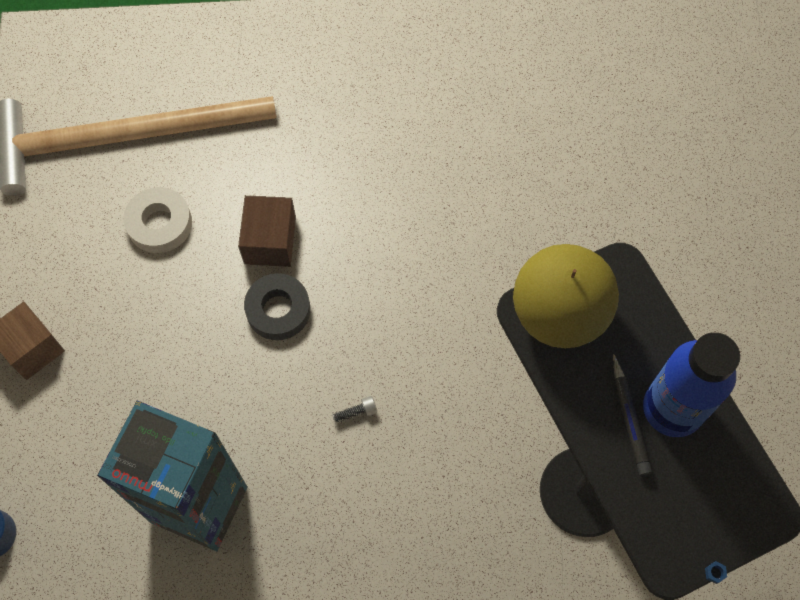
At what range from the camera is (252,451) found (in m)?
1.074

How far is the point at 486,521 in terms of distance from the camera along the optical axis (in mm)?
1047

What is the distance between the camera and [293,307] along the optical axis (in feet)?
3.652

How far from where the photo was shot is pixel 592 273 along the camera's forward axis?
0.763 metres

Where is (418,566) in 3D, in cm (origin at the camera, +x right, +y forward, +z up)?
(1.8, 103.0, -25.6)

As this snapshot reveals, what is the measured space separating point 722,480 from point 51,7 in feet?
6.662

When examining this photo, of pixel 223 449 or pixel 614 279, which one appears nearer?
pixel 614 279

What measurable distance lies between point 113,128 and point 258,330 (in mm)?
292

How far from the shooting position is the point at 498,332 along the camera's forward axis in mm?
1123

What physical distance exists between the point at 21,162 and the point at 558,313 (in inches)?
27.36

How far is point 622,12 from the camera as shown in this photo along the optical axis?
128.0cm

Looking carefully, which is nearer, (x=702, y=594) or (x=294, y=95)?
(x=702, y=594)

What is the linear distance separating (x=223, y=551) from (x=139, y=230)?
353 millimetres

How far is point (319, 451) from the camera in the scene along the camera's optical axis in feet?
3.523

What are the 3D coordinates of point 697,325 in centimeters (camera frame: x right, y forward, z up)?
(31.2, 112.5, -2.7)

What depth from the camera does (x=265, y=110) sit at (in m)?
1.202

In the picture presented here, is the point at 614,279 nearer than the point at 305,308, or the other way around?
the point at 614,279
